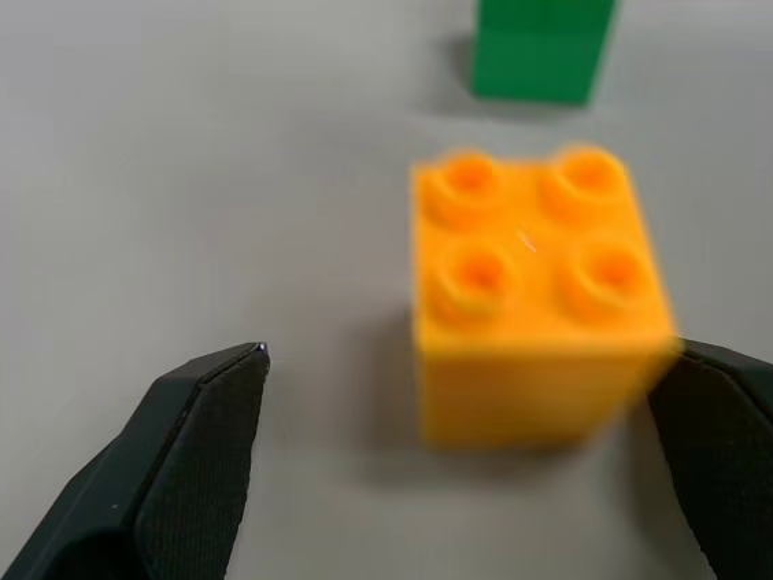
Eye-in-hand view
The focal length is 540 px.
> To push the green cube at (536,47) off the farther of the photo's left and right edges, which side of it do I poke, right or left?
Right
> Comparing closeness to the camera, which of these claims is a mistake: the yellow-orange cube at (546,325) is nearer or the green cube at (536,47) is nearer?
The green cube is nearer
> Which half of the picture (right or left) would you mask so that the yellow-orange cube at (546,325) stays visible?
Left
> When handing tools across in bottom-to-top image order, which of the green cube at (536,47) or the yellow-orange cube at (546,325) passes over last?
The green cube
